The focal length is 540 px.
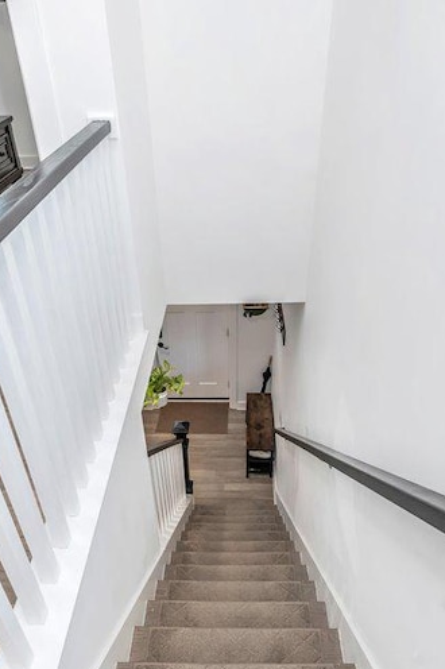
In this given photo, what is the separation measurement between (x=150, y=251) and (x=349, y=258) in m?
1.17

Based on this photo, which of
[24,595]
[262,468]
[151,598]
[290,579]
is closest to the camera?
[24,595]

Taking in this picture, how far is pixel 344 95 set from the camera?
2.38 metres

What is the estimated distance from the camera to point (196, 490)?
19.6 feet

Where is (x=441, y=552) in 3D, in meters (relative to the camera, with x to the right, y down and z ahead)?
(0.50, 0.50, 1.17)

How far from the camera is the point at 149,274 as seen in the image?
2.91 m

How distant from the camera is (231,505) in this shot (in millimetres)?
5565

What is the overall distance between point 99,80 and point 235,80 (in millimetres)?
962

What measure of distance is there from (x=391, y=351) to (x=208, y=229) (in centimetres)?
194

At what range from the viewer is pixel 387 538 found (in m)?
1.59

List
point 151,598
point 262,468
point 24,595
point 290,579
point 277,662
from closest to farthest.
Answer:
1. point 24,595
2. point 277,662
3. point 151,598
4. point 290,579
5. point 262,468

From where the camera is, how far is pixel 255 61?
9.22 ft

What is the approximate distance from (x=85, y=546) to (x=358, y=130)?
176 cm

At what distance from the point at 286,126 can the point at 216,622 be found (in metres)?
2.54

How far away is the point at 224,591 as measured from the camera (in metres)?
2.81

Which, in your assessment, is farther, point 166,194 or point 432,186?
point 166,194

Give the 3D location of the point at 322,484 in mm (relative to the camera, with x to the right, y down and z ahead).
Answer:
(549, 829, 2864)

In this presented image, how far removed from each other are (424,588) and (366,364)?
33.8 inches

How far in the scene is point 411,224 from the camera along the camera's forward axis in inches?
57.2

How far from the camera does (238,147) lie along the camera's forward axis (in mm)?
3060

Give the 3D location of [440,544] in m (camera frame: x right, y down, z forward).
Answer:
(0.50, 0.48, 1.18)

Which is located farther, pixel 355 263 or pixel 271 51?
pixel 271 51

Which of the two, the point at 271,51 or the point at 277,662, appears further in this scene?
the point at 271,51
